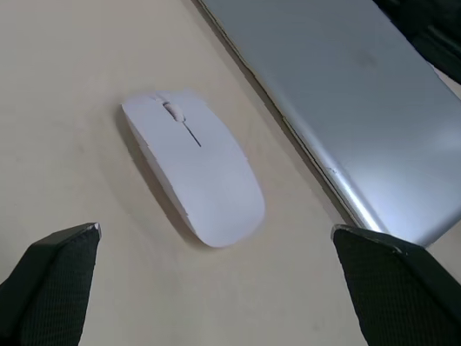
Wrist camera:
Q: how far away is the white mouse @ (197, 162) from the camera in this shot
Measure in m. Digits only.
A: 0.200
Q: Longest visible extent of the white mouse @ (197, 162)? Measure in m. Digits only.
A: 0.106
